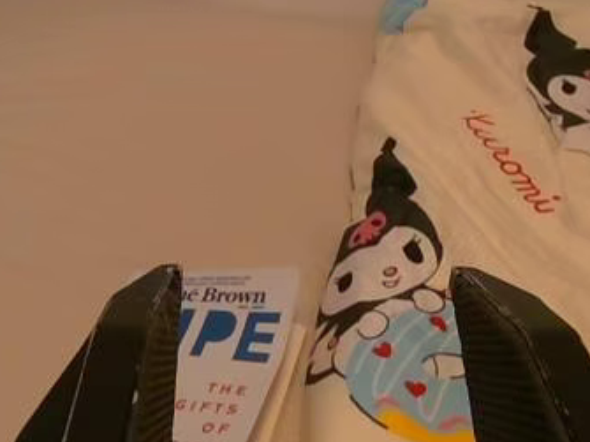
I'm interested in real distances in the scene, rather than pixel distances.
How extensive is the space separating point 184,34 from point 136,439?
84.4 cm

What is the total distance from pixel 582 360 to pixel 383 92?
2.194 feet

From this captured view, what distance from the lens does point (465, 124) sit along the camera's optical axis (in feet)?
2.277

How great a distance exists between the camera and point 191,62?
0.822 metres

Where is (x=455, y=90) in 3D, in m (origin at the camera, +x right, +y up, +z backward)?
(0.163, 0.133, -0.735)

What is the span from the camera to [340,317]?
50.7 centimetres

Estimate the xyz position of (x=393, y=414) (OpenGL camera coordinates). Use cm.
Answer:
(6.0, -11.8, -44.3)

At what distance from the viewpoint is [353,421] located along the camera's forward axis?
0.438m

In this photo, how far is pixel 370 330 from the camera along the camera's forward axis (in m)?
0.487

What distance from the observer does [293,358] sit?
0.505m

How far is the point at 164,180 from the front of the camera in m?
0.652

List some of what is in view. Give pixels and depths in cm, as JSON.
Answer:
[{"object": "book", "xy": [222, 381], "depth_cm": 44.0}, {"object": "blanket", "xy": [541, 224], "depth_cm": 62.3}]

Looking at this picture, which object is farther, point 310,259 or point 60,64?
point 60,64

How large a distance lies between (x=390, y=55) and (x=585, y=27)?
9.79 inches

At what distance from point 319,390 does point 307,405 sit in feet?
0.042

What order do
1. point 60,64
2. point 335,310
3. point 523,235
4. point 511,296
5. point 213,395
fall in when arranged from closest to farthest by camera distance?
point 511,296 < point 213,395 < point 335,310 < point 523,235 < point 60,64

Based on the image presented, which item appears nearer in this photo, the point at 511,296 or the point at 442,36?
the point at 511,296

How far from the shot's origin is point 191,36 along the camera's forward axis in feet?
2.853
